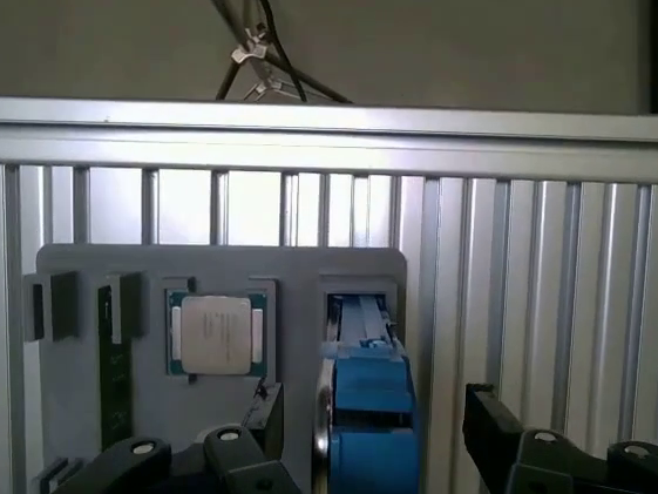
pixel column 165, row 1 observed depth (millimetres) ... 1094
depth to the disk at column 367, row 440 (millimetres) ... 107
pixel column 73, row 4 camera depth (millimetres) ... 1102
